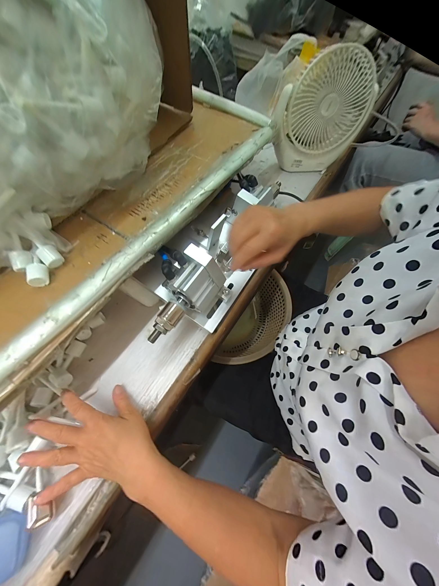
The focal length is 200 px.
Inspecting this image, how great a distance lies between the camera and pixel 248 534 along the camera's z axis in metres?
0.21

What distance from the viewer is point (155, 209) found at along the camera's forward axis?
31.1 centimetres

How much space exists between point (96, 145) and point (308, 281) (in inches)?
49.38

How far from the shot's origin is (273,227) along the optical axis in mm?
227

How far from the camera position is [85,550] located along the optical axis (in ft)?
0.75

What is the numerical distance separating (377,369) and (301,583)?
20.0 cm

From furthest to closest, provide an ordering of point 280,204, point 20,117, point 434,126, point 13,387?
point 434,126 > point 280,204 > point 13,387 > point 20,117

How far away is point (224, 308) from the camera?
1.090 feet

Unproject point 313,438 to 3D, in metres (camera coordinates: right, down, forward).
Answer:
(0.097, 0.152, 0.209)

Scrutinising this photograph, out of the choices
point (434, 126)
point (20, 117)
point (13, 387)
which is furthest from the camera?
point (434, 126)

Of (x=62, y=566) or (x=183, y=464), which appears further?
(x=183, y=464)

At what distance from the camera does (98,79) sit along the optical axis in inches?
8.26

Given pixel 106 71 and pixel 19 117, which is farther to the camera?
pixel 106 71

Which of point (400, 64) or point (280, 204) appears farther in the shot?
point (400, 64)

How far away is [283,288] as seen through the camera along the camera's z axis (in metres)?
0.54

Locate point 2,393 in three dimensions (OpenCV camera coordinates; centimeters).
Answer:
(-21.9, 10.2, 20.3)

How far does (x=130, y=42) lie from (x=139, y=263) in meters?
0.24

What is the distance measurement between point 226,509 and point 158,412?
0.13m

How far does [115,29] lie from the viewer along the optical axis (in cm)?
20.5

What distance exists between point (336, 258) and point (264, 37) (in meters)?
0.95

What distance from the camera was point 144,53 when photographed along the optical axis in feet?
0.83

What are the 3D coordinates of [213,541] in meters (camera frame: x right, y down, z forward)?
(-0.006, 0.251, 0.203)

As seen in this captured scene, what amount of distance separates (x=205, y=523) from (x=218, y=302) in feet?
0.86
